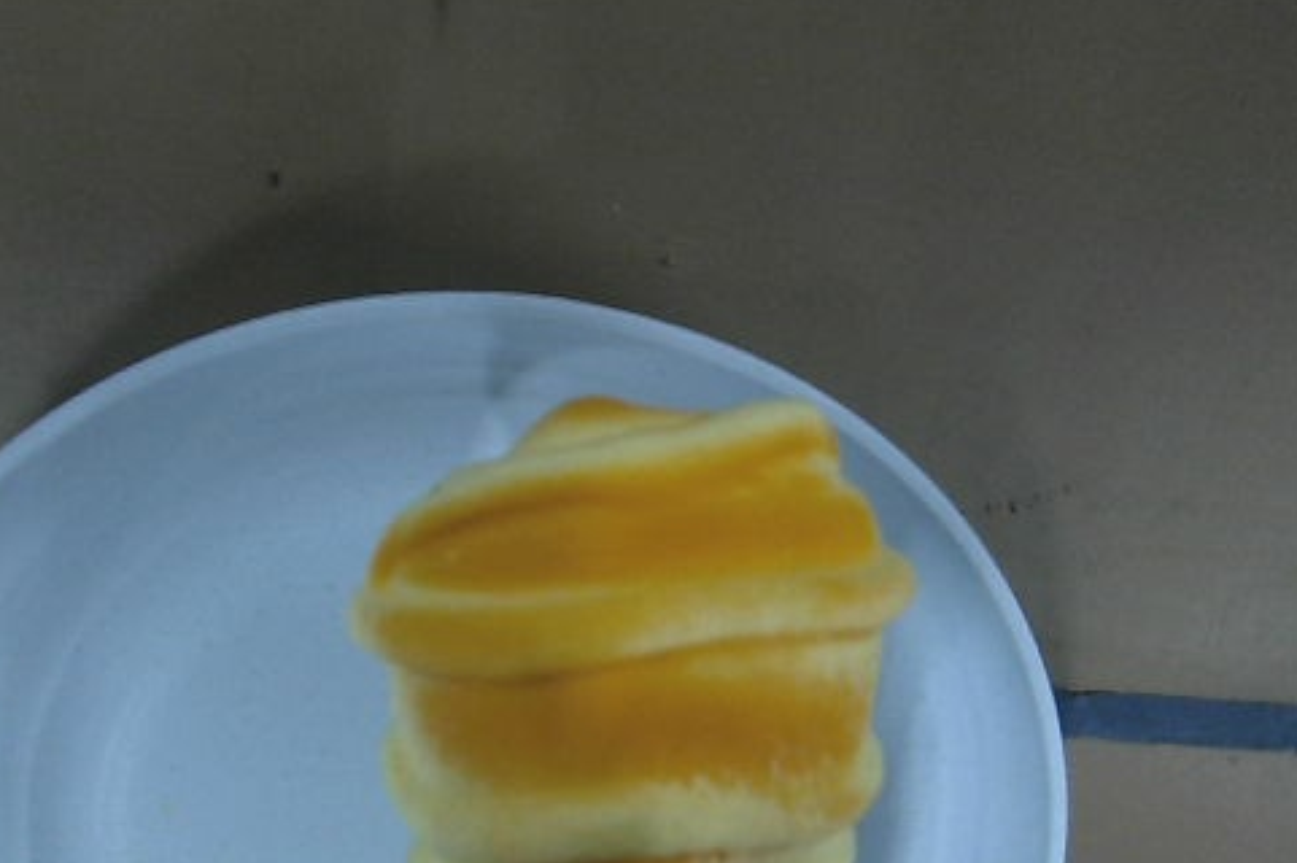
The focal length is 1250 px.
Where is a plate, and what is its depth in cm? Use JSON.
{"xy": [101, 834], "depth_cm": 21.3}
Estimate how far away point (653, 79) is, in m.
0.187
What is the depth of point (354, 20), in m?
0.180
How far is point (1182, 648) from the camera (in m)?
0.229
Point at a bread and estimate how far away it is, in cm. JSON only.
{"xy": [629, 616], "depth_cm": 13.5}
